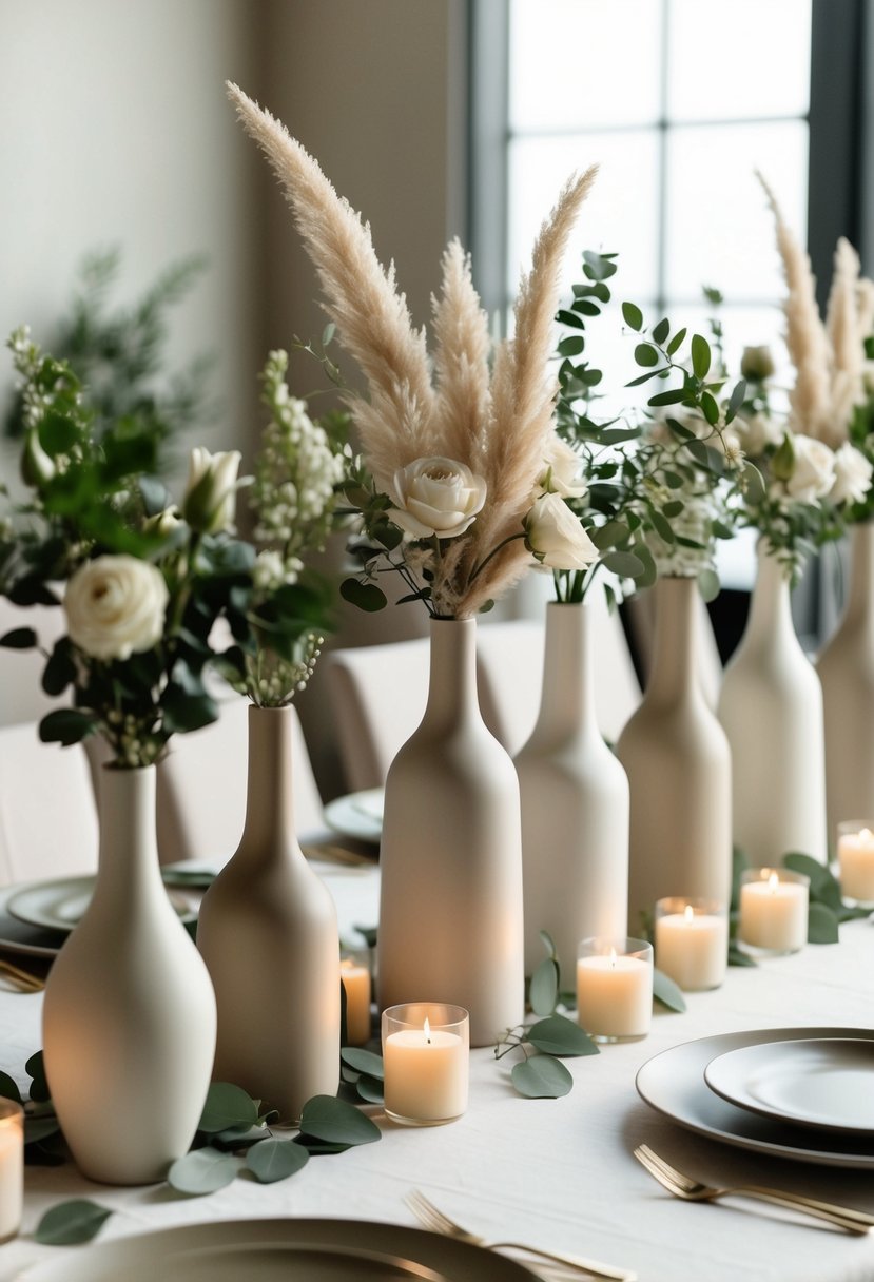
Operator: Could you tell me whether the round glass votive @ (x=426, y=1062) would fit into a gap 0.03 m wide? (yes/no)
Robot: no
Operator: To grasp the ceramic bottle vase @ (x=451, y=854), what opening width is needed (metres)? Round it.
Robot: roughly 0.1 m
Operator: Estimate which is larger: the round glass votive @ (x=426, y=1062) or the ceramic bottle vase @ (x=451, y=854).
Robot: the ceramic bottle vase
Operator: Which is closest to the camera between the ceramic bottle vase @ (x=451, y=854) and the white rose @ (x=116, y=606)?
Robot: the white rose
